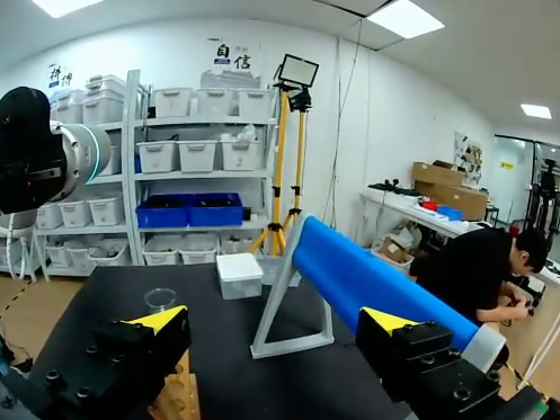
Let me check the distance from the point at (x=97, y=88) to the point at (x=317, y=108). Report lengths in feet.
7.1 feet
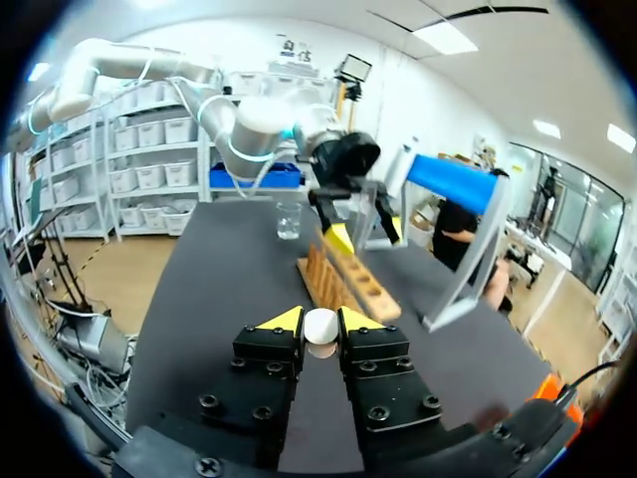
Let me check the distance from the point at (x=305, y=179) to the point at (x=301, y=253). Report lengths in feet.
5.5 feet
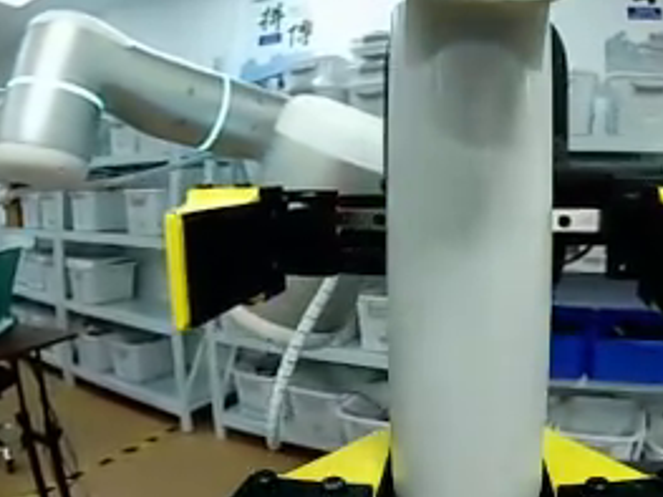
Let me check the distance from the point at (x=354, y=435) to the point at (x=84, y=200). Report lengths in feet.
7.1 feet
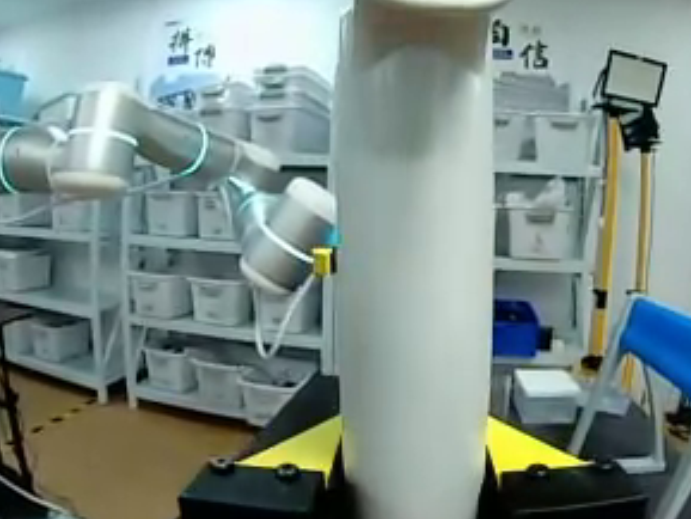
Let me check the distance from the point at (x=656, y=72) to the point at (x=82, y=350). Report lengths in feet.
11.7 feet
